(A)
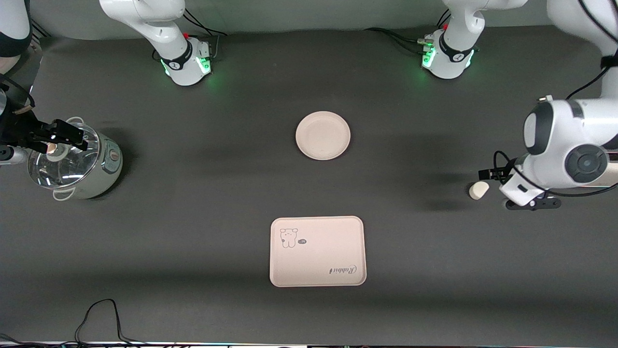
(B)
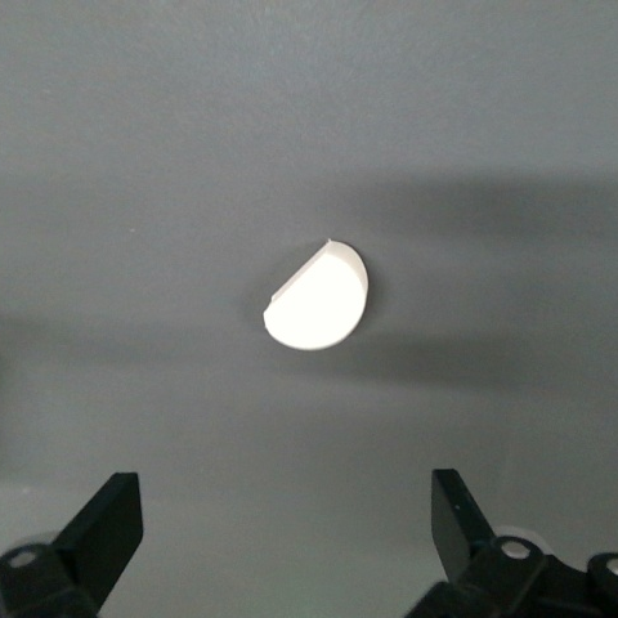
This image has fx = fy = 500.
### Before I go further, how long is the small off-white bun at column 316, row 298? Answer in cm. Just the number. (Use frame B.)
6.3

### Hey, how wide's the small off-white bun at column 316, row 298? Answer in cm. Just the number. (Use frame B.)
4.4

